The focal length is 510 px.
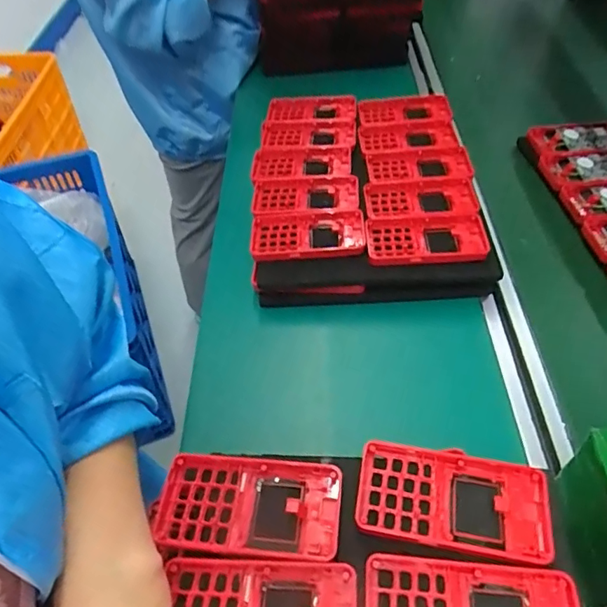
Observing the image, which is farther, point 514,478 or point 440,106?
point 440,106

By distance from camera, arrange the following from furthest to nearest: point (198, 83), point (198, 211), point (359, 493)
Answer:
point (198, 211), point (198, 83), point (359, 493)

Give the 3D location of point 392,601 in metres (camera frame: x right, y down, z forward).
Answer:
(0.054, 0.181, 0.309)

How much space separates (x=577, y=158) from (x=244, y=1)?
58.3cm

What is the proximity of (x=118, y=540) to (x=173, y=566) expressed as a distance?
0.045m

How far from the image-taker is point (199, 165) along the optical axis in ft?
3.225

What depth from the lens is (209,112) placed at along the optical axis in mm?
904

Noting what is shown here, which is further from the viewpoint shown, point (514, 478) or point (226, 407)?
point (226, 407)

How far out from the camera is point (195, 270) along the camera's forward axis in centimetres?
126.3

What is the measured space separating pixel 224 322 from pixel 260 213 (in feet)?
0.439

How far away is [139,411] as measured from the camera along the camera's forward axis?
15.78 inches

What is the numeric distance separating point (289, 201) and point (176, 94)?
41.3cm

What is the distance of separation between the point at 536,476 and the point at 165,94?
2.700 feet

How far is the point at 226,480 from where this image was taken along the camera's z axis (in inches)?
14.50

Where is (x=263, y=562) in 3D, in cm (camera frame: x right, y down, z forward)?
(-2.5, 16.3, 32.0)

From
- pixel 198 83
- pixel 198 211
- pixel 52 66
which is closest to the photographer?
pixel 198 83

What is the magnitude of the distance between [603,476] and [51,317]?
364 millimetres

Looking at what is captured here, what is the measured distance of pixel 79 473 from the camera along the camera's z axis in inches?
12.93

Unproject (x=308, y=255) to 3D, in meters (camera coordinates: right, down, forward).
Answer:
(0.005, -0.051, 0.543)

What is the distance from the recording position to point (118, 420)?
1.234 feet

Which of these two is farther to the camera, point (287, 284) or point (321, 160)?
point (321, 160)

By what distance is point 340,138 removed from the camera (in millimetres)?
694

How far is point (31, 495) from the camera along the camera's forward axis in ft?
0.855
